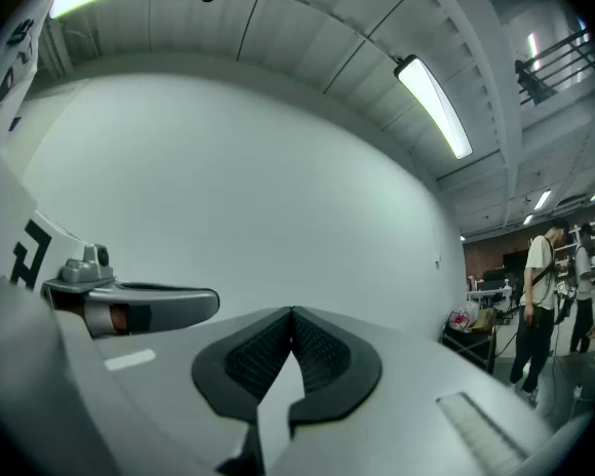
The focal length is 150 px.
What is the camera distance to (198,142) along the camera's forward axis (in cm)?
53.4

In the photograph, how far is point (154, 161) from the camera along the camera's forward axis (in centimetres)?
44.2

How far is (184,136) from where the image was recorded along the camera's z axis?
0.506 meters

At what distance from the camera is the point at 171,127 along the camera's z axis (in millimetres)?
480

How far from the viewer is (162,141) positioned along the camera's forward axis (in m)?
0.460

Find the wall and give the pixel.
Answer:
(269,209)
